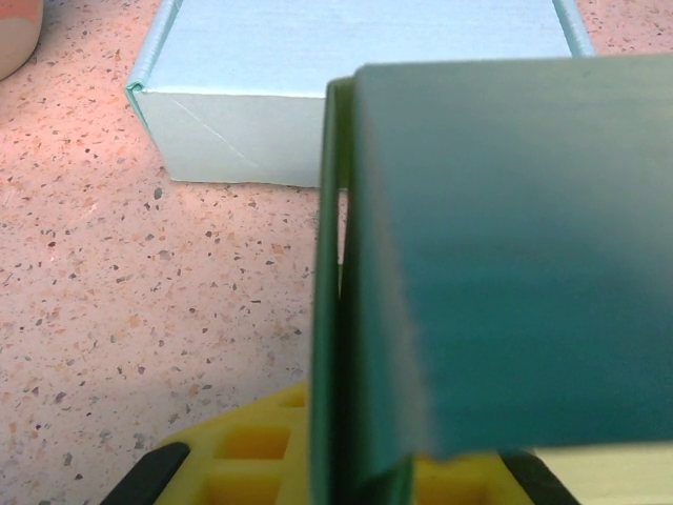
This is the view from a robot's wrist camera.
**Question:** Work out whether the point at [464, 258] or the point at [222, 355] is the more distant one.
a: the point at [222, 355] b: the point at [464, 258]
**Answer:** a: the point at [222, 355]

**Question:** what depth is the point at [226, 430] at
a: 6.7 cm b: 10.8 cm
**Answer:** a: 6.7 cm

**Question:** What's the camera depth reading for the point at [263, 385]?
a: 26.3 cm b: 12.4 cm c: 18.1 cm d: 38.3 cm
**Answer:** b: 12.4 cm

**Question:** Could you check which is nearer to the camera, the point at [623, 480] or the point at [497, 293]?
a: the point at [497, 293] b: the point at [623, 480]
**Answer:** a: the point at [497, 293]

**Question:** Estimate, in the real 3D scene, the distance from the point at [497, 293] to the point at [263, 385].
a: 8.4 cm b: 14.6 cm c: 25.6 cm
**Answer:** a: 8.4 cm

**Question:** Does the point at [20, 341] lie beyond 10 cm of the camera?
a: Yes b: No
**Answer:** a: Yes

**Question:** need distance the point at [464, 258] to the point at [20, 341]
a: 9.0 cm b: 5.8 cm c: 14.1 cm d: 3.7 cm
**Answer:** c: 14.1 cm

